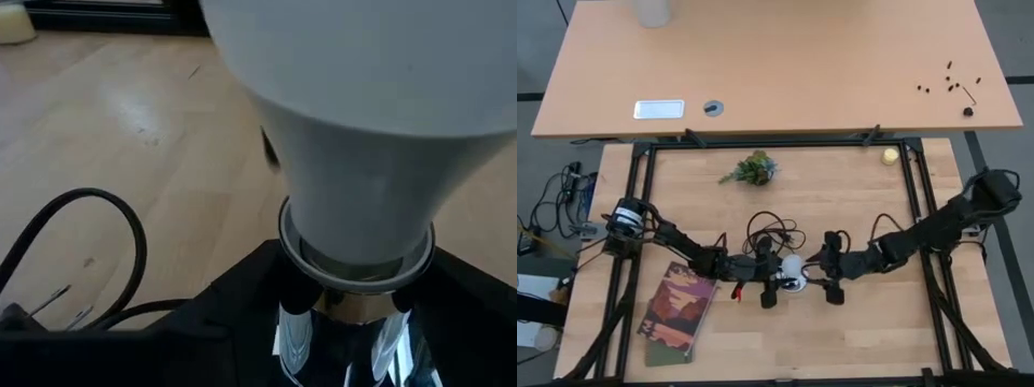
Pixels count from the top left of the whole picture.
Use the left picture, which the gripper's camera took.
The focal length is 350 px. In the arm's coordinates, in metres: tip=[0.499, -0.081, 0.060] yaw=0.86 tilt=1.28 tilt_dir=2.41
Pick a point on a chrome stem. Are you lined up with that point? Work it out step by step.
Chrome stem: pixel (337, 333)
Going straight down, the gripper lands at: (331, 345)
Offset right in the picture: about -0.003 m
Offset up in the picture: about -0.021 m (as if seen from straight overhead; perspective puts the point's pixel above the landing spot)
Picture right, in the arm's axes = (cos(yaw), sin(yaw)) = (cos(0.86), sin(0.86)) = (0.652, 0.758)
Picture up, in the arm's axes = (-sin(yaw), cos(yaw)) = (-0.758, 0.652)
Move = offset right * picture right + offset up * picture up = -0.003 * (0.652, 0.758) + (-0.021) * (-0.758, 0.652) = (0.014, -0.016) m
New position = tip + move = (0.499, -0.081) + (0.014, -0.016) = (0.513, -0.097) m
Distance to move = sqrt(0.014^2 + (-0.016)^2) = 0.021 m
Lined up (within 0.02 m)? 0.021 >= 0.02, so no
